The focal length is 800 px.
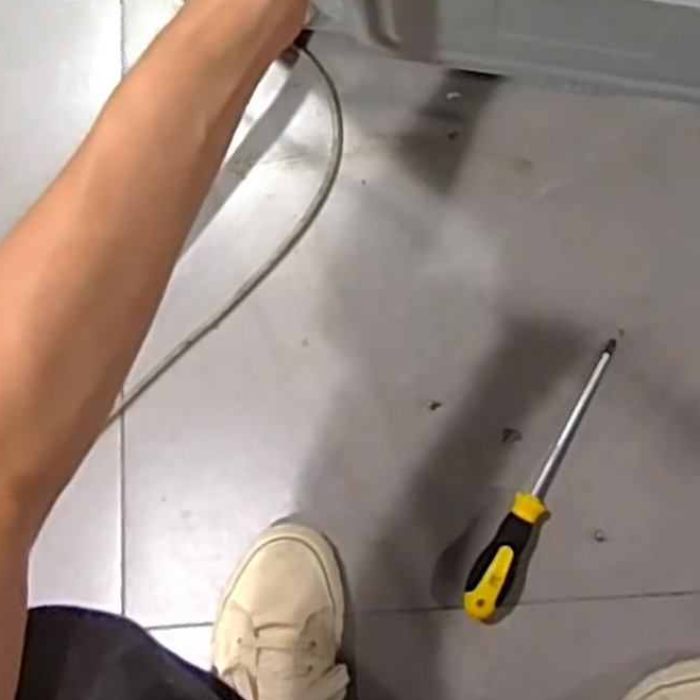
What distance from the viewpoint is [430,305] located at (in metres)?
0.711

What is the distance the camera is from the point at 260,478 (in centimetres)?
72.4

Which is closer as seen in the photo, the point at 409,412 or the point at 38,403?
the point at 38,403

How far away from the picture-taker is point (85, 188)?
1.112ft

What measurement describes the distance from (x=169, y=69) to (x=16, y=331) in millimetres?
124

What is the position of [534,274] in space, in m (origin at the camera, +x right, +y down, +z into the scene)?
(0.164, -0.067, 0.696)

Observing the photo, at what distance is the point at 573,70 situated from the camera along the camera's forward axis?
51.8cm

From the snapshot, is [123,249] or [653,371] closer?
[123,249]

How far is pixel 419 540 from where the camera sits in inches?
27.53

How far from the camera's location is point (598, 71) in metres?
0.513

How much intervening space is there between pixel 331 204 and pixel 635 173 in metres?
0.277

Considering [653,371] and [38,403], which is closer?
[38,403]

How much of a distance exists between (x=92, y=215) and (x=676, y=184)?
0.529 meters

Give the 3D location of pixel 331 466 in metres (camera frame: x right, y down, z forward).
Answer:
(-0.014, 0.099, 0.718)

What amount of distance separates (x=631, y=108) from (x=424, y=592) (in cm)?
45.9

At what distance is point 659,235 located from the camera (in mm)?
682

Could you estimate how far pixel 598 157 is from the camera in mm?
687

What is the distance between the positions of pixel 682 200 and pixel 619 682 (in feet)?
1.332

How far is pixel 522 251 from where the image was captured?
0.698m

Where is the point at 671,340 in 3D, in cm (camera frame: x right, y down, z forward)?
(28.1, -0.7, 67.7)

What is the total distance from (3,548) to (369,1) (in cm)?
36.4
